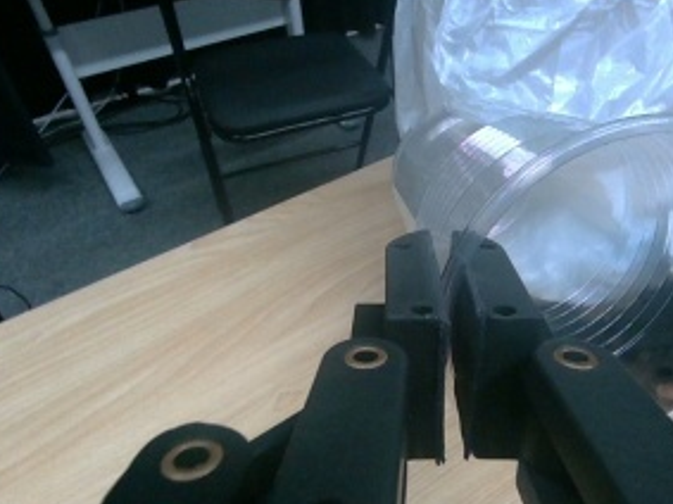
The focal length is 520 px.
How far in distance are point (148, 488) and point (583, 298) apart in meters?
0.164

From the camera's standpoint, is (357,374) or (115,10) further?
(115,10)

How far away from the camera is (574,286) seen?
17.9cm

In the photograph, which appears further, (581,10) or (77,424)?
(77,424)

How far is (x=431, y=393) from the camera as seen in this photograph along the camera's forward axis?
0.265 feet

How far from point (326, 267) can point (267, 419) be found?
0.468 ft

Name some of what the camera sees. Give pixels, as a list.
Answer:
- clear plastic cup [602, 248]

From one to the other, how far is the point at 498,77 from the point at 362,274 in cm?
23.9

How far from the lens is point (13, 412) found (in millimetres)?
363

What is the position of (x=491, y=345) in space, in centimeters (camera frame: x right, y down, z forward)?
(2.4, 1.4, 7.7)

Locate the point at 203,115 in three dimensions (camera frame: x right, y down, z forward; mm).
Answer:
(-263, -273, 1071)

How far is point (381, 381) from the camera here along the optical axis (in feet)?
0.220

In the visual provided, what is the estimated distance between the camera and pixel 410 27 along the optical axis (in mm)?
294

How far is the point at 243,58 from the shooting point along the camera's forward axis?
122.8 centimetres

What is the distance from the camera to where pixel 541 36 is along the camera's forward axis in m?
0.205

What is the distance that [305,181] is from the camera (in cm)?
159.0

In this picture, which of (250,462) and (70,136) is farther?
(70,136)

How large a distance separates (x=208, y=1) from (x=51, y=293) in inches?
47.27
